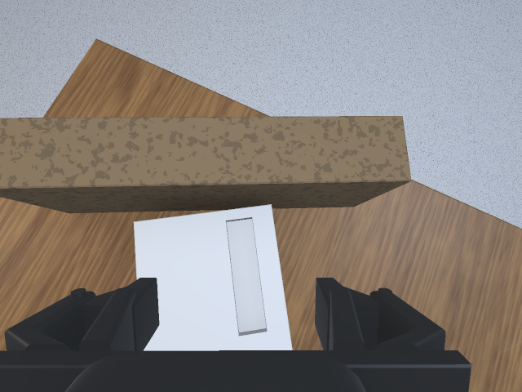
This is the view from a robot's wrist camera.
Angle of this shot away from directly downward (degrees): 12
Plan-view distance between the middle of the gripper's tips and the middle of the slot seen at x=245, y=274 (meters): 0.008
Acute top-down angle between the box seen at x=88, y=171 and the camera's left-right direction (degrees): 2
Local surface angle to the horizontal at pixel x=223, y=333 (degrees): 0
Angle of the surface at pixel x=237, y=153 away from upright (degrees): 90
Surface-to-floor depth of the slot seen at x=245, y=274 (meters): 0.008
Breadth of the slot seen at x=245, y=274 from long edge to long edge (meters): 0.017
